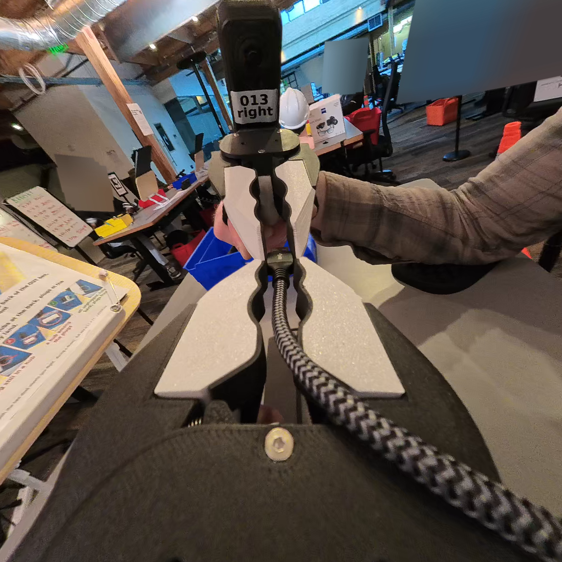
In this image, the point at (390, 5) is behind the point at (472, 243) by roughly 4.47 m.
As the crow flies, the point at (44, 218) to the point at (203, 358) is 1.74 m.
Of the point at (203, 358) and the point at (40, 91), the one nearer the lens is the point at (203, 358).
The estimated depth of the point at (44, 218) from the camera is 1.25 m.
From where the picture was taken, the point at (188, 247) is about 2.72 m away.
